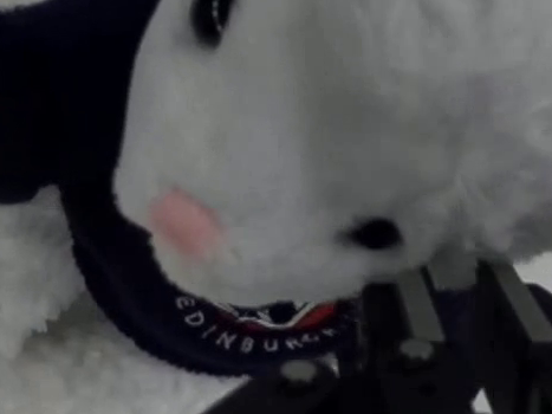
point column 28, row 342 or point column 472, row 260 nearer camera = Point column 472, row 260
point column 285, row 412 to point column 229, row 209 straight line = 4.5 cm
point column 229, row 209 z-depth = 14.5 cm
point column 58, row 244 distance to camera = 29.9 cm
